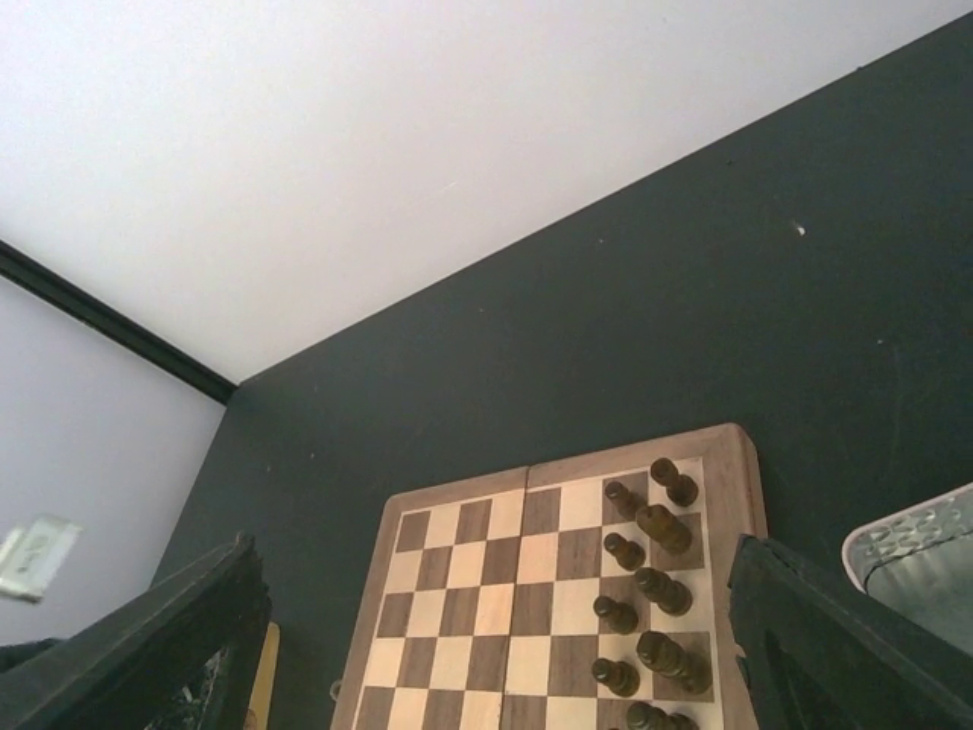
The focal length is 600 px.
Is the board at pixel 481,634 left or right of the gripper, and by how much? Answer in mm. Answer in a sentence.
Answer:
Lining my fingers up with the board at pixel 481,634 takes a sideways move of 6 millimeters left.
How far forward is the board at pixel 481,634, measured from the fingertips along where the gripper points? Answer in mm. Answer in a sentence.
Answer:
The fingertips would draw even with the board at pixel 481,634 after a forward move of 182 millimeters.
